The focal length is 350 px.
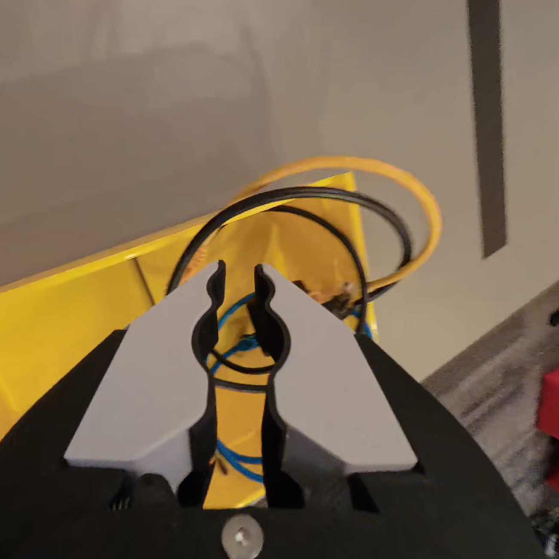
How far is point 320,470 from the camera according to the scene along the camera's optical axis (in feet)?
0.216

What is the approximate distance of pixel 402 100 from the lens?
0.366 meters

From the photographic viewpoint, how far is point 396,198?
39.2cm

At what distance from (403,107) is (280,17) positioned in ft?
0.487

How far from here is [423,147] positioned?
39.3 cm

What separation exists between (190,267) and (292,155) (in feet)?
0.588

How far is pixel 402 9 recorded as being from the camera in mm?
342

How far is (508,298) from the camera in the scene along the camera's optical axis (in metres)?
0.541

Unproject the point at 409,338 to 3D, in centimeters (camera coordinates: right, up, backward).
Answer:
(16.0, -7.7, -46.0)

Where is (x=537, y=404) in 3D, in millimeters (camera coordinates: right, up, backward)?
(1540, -773, -2265)

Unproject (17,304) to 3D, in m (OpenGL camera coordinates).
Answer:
(-0.195, -0.019, -0.235)

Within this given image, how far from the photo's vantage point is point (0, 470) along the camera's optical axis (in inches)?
2.13

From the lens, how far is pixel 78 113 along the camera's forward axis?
233 millimetres

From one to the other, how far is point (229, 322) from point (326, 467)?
26.7 centimetres

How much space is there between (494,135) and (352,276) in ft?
0.995

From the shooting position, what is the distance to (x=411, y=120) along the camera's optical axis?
1.237ft
